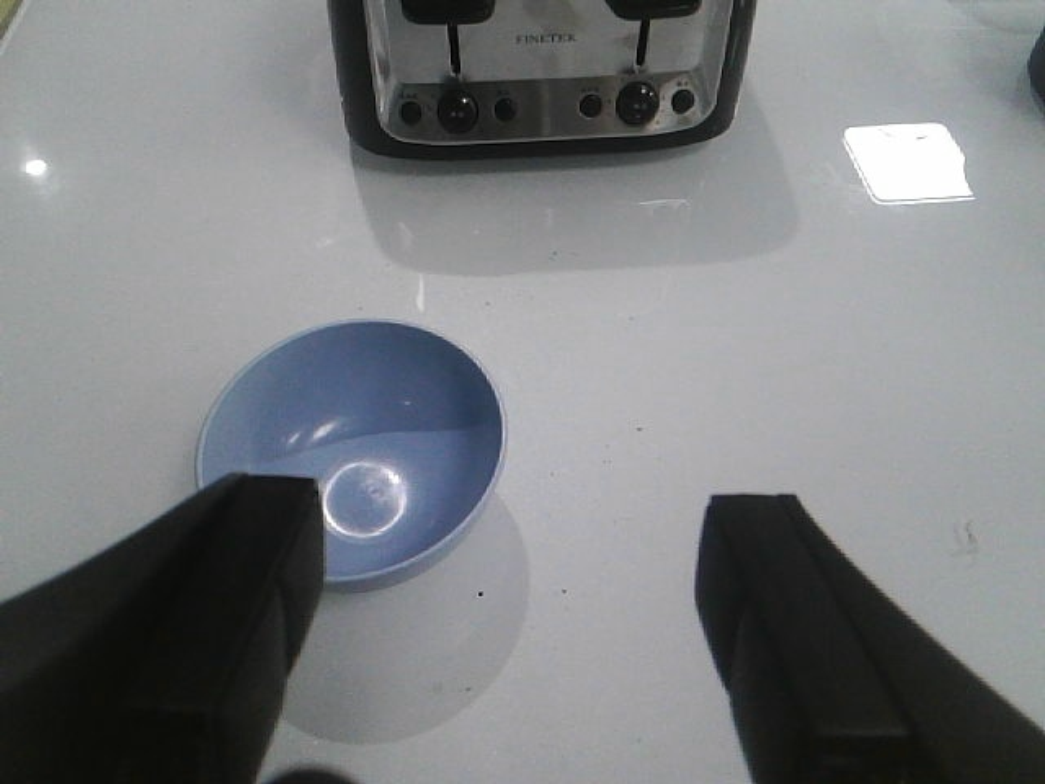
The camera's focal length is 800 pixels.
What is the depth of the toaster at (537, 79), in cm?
50.3
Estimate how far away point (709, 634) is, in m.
0.11
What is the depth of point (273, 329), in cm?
46.6
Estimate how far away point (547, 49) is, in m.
0.49
